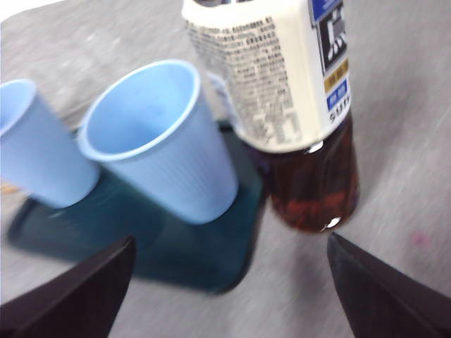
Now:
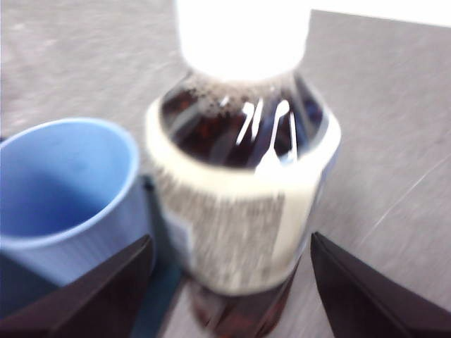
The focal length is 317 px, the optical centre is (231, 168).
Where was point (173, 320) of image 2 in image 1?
[264, 225]
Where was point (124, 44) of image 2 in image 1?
[175, 20]
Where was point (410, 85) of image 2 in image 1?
out of view
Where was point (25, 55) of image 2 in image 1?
[100, 57]
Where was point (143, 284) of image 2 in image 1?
on the gripper
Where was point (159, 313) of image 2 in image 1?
[251, 220]
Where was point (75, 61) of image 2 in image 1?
[140, 48]
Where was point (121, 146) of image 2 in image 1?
[183, 77]
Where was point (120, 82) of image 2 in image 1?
[179, 52]
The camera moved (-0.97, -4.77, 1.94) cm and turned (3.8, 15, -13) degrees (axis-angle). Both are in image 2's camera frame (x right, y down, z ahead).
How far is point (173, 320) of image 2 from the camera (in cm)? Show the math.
In image 1: (264, 225)
Lens distortion: small
With the camera's turn undone = (264, 225) rotated by (-3.8, -15, 13) degrees = (164, 244)
Shift in y = 244 - 320 = -76 px
Pixels from centre = 244 - 168 = 76 px
Depth = (focal length * move down - pixels from centre * move ahead) / shift = (317 * (-4.77) - 76 * 1.94) / (-76) = (-1512.09 - 147.44) / (-76) = -1659.53 / (-76) = 21.8 cm
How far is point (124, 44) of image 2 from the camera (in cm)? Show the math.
In image 1: (175, 20)
Lens distortion: small
With the camera's turn undone = (175, 20) rotated by (-3.8, -15, 13) degrees = (122, 17)
Shift in y = 17 - 44 = -27 px
Pixels from centre = 17 - 168 = -151 px
Depth = (focal length * move down - pixels from centre * move ahead) / shift = (317 * (-4.77) - (-151) * 1.94) / (-27) = (-1512.09 - (-292.94)) / (-27) = -1219.15 / (-27) = 45.2 cm
